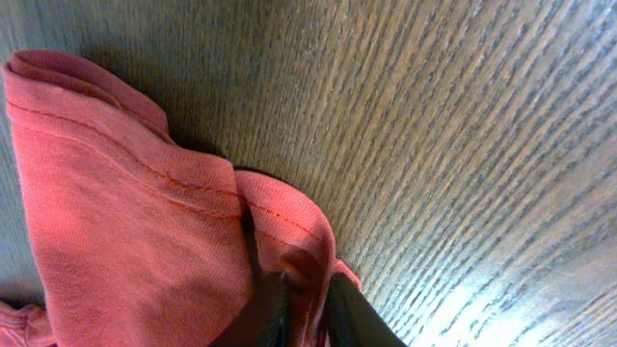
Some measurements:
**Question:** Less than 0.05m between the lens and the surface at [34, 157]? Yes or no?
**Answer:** No

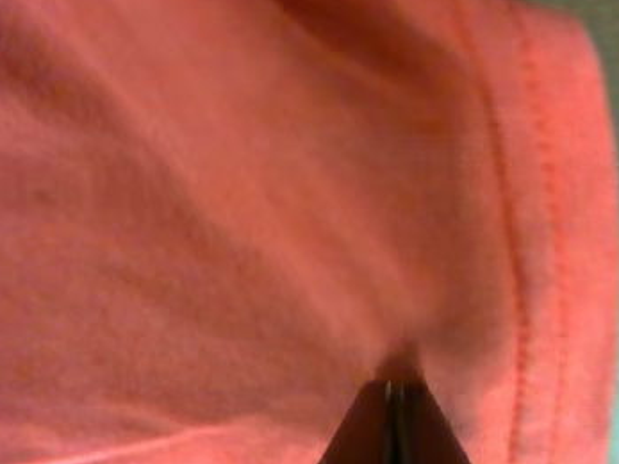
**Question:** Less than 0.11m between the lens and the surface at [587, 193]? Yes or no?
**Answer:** Yes

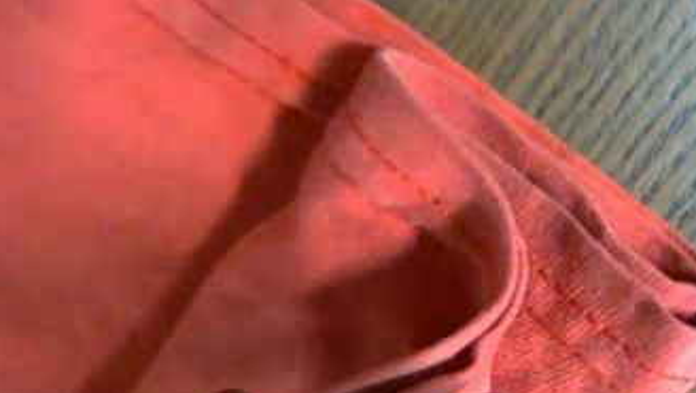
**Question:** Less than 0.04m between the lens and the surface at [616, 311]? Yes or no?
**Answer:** No

